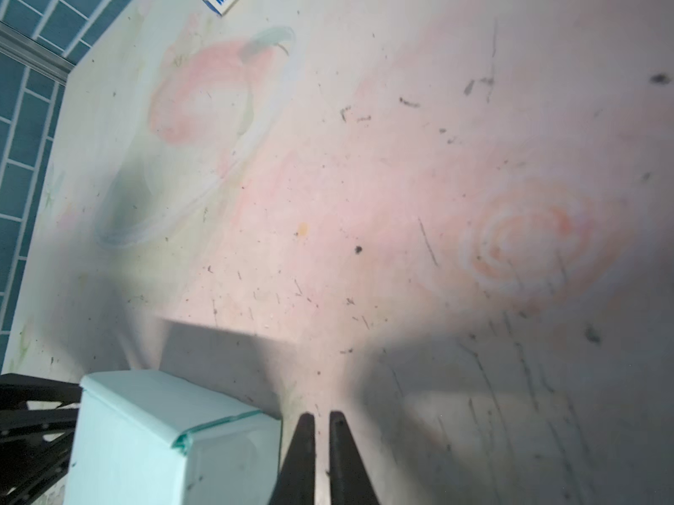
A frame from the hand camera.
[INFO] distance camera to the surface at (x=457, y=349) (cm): 9.5
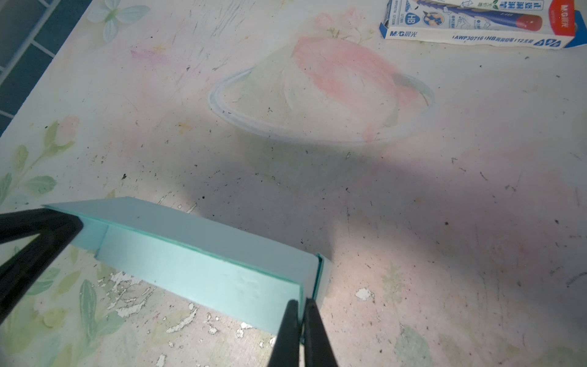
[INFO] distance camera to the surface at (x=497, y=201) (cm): 20.6
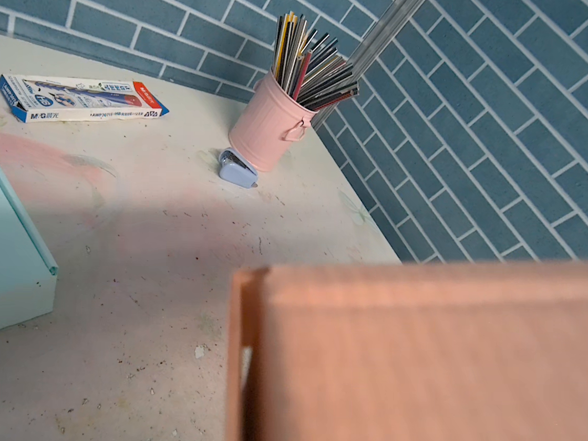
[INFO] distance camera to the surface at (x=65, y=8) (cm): 45.1
